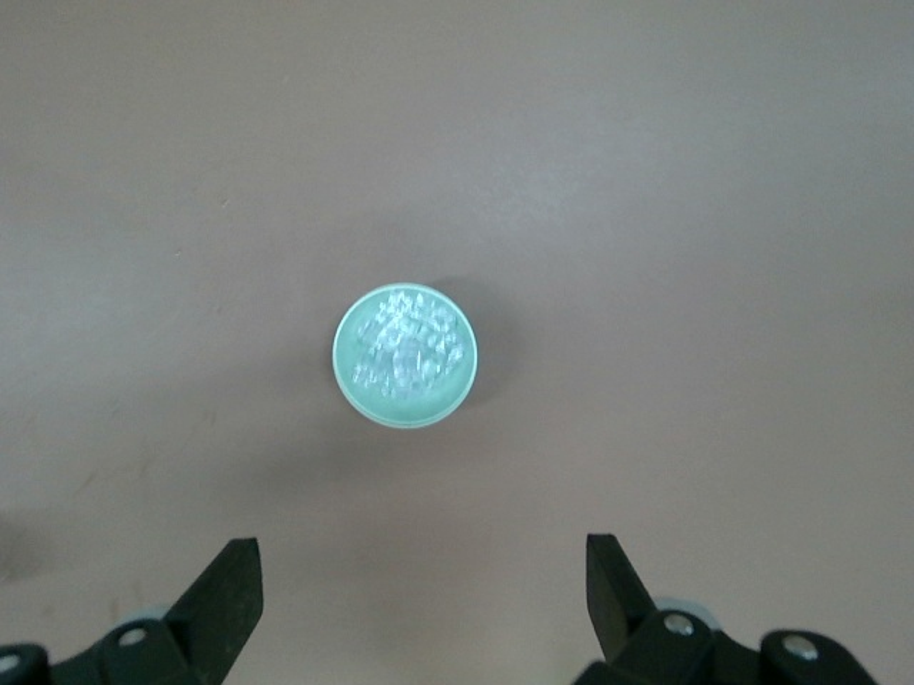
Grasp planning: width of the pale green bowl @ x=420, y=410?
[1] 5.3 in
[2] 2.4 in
1

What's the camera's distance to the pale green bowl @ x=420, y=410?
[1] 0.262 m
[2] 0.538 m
2

